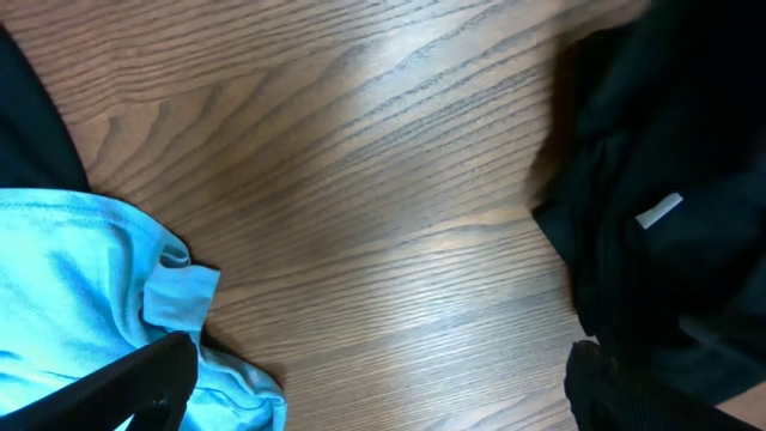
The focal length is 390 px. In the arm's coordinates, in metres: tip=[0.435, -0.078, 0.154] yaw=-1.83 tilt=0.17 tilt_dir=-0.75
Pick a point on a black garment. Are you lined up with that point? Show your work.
Black garment: at (668, 138)
Where the gripper would land: (362, 194)
Gap right in the picture ~ 0.166 m
Gap up in the picture ~ 0.042 m
Picture right, in the arm's axes = (cos(yaw), sin(yaw)) = (cos(-1.83), sin(-1.83)) = (-0.256, -0.967)
Picture up, in the arm's axes = (-sin(yaw), cos(yaw)) = (0.967, -0.256)
Move = gap right * picture right + gap up * picture up = 0.166 * (-0.256, -0.967) + 0.042 * (0.967, -0.256) = (-0.002, -0.171) m
Target = tip + move = (0.435, -0.078) + (-0.002, -0.171) = (0.433, -0.249) m
Distance to move = sqrt((-0.002)**2 + (-0.171)**2) = 0.171 m
Lined up (within 0.02 m)? 0.171 >= 0.02, so no
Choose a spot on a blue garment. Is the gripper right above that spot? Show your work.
Blue garment: at (104, 287)
Where the gripper would land: (362, 194)
Gap right in the picture ~ -0.156 m
Gap up in the picture ~ -0.052 m
Picture right, in the arm's axes = (cos(yaw), sin(yaw)) = (cos(-1.83), sin(-1.83)) = (-0.256, -0.967)
Picture up, in the arm's axes = (-sin(yaw), cos(yaw)) = (0.967, -0.256)
Move = gap right * picture right + gap up * picture up = -0.156 * (-0.256, -0.967) + (-0.052) * (0.967, -0.256) = (-0.010, 0.164) m
Target = tip + move = (0.435, -0.078) + (-0.010, 0.164) = (0.425, 0.086) m
Distance to move = sqrt((-0.010)**2 + 0.164**2) = 0.164 m
Lined up (within 0.02 m)? 0.164 >= 0.02, so no
